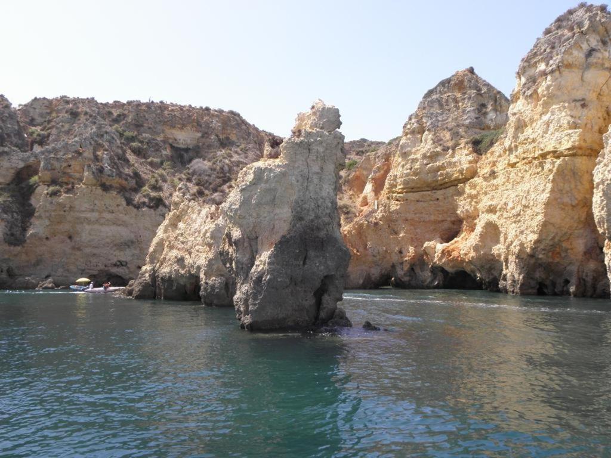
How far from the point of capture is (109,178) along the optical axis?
54281 millimetres

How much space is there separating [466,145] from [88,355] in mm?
36243

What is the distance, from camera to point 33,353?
52.9ft

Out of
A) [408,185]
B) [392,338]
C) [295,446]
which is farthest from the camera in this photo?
[408,185]

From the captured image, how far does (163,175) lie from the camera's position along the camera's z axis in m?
65.7

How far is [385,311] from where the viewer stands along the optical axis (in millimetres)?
26156

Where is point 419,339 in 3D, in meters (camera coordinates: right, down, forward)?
(3.71, 3.61, 17.47)

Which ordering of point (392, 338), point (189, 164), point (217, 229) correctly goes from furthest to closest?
point (189, 164), point (217, 229), point (392, 338)

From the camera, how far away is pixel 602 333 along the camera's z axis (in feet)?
58.8

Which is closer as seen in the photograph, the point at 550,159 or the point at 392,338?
the point at 392,338

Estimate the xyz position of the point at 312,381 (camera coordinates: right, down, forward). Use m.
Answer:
(0.16, 3.49, 12.24)

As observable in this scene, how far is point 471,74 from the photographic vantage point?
50219mm

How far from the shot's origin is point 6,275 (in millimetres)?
49500

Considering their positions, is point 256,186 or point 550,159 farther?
point 550,159

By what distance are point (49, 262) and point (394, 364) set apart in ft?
151

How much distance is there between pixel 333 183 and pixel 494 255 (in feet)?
73.3

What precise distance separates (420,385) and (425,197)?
36.7 metres

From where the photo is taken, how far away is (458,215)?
145ft

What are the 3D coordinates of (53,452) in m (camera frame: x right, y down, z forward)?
(-3.93, 3.48, 8.34)

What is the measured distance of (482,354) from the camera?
14.8m

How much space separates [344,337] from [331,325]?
1447 millimetres

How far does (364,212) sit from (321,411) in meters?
44.1

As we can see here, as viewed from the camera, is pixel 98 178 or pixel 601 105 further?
pixel 98 178
